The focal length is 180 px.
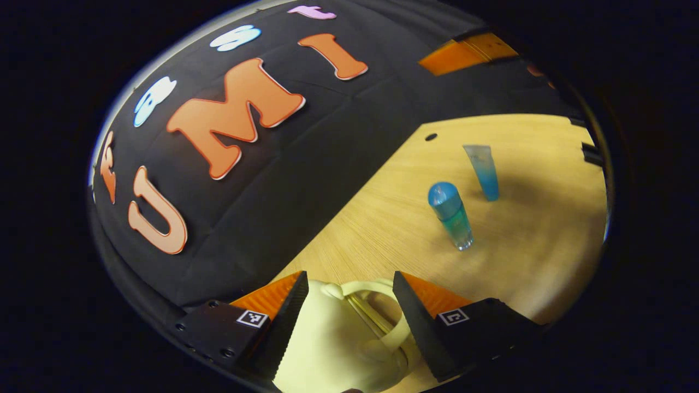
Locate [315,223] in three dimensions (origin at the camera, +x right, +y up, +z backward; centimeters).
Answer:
(-12.2, -9.8, -62.5)

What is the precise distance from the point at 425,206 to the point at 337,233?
0.980 ft

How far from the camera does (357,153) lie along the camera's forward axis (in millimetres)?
636

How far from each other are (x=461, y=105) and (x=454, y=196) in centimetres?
65.8

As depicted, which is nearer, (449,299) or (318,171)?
(449,299)

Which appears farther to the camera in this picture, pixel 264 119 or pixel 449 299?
pixel 264 119

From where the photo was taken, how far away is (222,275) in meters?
0.486

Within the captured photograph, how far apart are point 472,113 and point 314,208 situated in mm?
815

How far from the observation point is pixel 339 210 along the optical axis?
66.0cm

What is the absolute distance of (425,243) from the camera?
1.032 feet

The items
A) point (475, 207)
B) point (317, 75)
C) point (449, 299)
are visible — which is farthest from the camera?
point (317, 75)

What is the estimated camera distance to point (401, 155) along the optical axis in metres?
0.660

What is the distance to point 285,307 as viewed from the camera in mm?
82

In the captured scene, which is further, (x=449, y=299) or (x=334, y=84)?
(x=334, y=84)

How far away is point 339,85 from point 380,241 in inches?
23.76

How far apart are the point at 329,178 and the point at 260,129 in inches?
12.01

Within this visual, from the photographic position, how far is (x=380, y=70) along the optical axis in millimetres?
455

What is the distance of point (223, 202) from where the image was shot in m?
0.442

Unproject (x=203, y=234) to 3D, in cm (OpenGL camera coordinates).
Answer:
(-48.8, -13.4, -42.5)

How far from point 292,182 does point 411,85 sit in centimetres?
59.0

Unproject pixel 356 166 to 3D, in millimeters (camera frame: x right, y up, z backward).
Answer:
(29, 142, -648)

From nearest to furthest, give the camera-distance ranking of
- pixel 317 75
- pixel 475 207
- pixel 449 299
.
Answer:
pixel 449 299 → pixel 475 207 → pixel 317 75

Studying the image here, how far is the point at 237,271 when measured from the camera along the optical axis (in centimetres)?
52.0
